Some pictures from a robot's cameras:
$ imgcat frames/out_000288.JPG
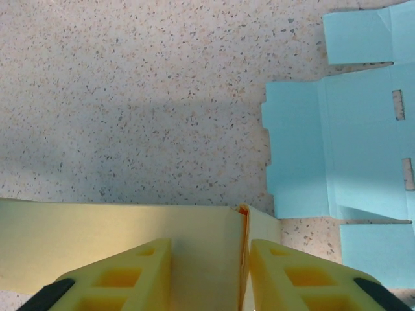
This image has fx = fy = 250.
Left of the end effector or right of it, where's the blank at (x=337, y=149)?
Confirmed: right.
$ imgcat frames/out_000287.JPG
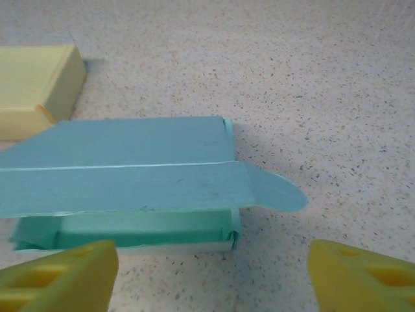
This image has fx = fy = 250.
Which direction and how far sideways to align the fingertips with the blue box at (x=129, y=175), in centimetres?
It comes to 3.8cm to the left.
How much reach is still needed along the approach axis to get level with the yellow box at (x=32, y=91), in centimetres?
17.6cm.
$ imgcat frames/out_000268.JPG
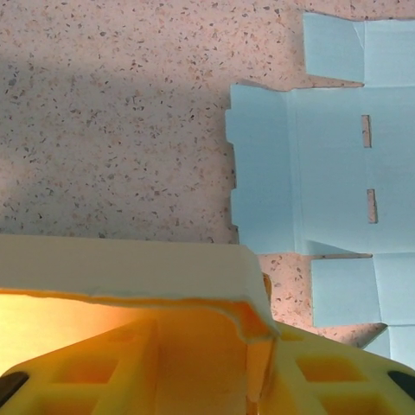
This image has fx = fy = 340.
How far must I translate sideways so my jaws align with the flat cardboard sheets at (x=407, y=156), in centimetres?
12.1cm to the right, more or less.
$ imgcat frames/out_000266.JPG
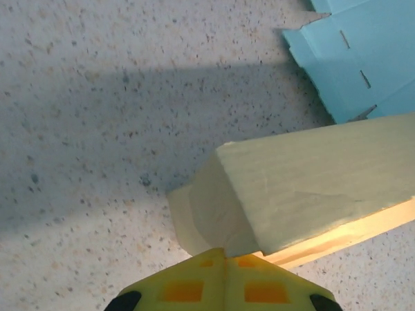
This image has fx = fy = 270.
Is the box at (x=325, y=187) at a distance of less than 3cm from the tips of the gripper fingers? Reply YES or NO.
NO
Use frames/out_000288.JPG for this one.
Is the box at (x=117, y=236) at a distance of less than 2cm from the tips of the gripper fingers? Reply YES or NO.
NO
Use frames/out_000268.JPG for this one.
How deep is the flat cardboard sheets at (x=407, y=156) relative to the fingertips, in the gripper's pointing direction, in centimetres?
The flat cardboard sheets at (x=407, y=156) is 12.6cm ahead.
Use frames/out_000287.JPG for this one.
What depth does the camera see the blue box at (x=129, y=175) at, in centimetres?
Estimated at 11.7cm.
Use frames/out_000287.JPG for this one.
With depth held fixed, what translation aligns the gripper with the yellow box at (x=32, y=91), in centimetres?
I'd say 17.1cm to the left and 2.3cm up.
